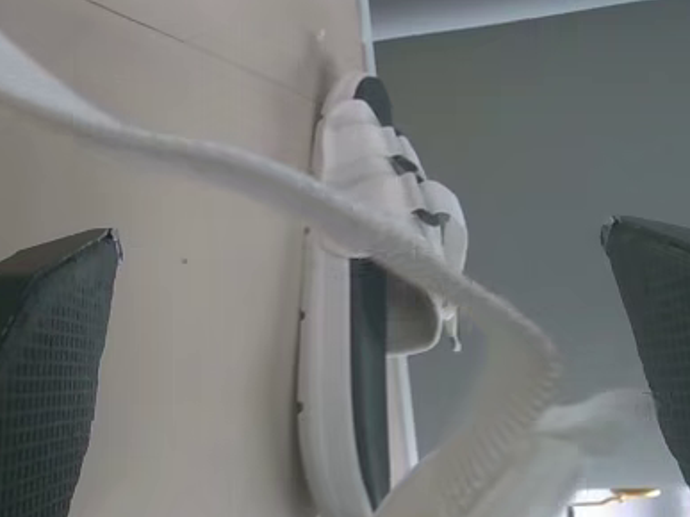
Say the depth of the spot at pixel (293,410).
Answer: 12.6 inches
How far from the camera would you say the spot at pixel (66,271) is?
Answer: 3.2 inches
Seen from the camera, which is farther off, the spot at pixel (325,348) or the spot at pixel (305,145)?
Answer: the spot at pixel (305,145)
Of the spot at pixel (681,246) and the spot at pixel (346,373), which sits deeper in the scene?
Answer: the spot at pixel (346,373)
